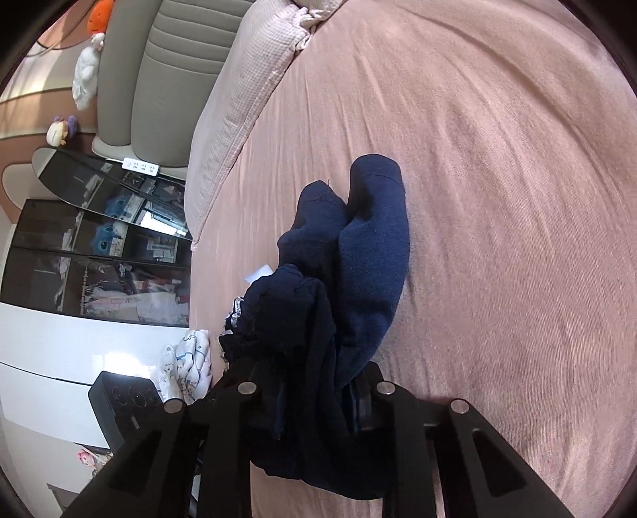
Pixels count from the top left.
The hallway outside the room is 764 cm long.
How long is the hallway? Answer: 764 cm.
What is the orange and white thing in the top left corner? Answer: It looks like a soft toy or plush decoration.
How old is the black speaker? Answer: The photo can't show how old the speaker is.
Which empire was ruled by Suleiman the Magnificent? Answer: The Ottoman Empire.
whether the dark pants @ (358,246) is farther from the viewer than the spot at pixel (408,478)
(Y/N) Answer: Y
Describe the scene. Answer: A black gripper holds a bundle of dark navy clothing over a bed with a pink cover. To the left are a grey padded headboard, a glass-fronted dark cabinet and a white glossy surface with a black speaker. A few soft toys are near the top left corner.
